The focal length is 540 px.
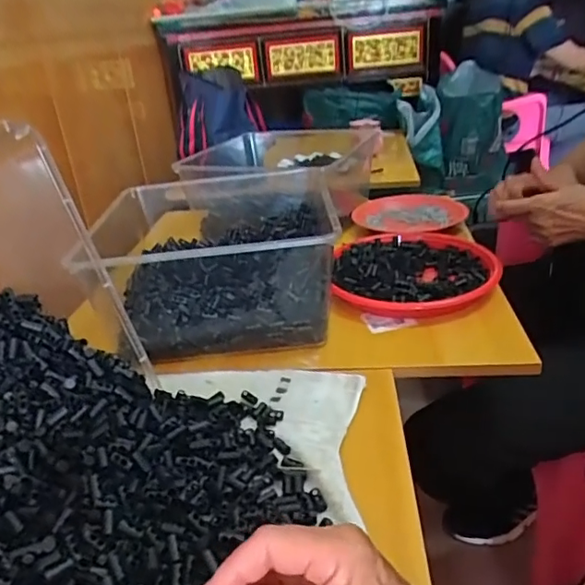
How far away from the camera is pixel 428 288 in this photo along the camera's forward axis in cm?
67.6

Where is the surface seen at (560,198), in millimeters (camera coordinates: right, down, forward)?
(347, -121, 700)

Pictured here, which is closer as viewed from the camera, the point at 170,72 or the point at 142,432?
the point at 142,432

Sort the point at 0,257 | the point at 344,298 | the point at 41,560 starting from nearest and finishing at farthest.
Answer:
the point at 41,560, the point at 344,298, the point at 0,257

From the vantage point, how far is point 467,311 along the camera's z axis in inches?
25.93

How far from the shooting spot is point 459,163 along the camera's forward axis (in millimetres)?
1742

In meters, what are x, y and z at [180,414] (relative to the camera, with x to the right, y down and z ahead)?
(-0.101, 0.111, 0.488)

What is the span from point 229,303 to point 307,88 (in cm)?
163.9

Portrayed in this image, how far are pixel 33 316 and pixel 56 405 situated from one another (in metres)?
0.097

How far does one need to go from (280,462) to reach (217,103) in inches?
35.25

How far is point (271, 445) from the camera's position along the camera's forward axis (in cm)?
48.4

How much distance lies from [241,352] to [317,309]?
0.343 ft

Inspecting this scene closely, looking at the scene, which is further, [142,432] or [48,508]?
[142,432]

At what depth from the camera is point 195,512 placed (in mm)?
383

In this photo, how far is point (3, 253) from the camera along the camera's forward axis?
1036 mm

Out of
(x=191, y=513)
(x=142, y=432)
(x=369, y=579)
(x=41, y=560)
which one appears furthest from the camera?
(x=142, y=432)

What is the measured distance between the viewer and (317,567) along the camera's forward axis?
27.2 centimetres

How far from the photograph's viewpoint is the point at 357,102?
2.024 meters

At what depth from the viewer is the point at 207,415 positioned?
0.522 meters

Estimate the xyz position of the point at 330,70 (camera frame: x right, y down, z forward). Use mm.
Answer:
(142, -825, 2007)

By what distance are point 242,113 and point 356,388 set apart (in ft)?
2.663

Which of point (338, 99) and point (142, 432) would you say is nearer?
point (142, 432)

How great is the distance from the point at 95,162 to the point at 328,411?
130.7 cm
